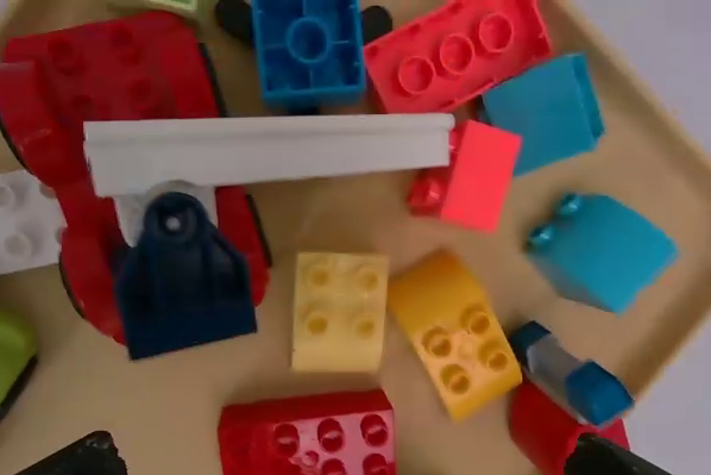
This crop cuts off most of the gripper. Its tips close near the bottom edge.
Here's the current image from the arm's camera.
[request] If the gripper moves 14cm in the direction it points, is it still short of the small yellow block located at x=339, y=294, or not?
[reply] no
